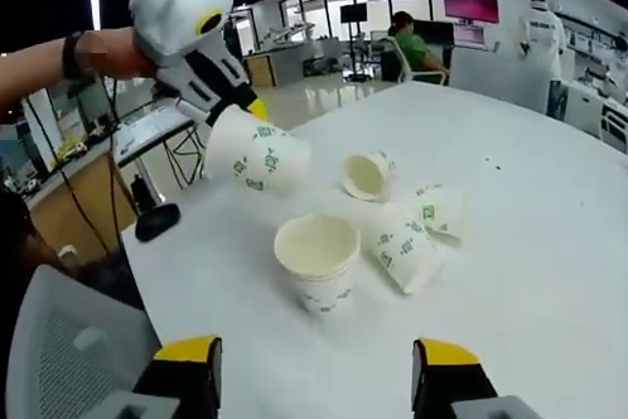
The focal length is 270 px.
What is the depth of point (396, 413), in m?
0.17
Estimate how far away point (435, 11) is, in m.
3.36
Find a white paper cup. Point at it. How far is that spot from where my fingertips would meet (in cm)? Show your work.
Where the fingertips would meet: pixel (337, 318), depth: about 12.8 cm
White paper cup: pixel (399, 241), depth: about 26.1 cm
Ahead = object depth - fingertip depth = 26.1 - 12.8 = 13.3 cm
Right of the fingertips: about 7.5 cm
Down from the fingertips: about -2.4 cm
Straight-line distance = sqrt(ahead^2 + right^2 + down^2) = sqrt(13.3^2 + 7.5^2 + (-2.4)^2) = 15.5 cm
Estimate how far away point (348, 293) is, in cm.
24.0
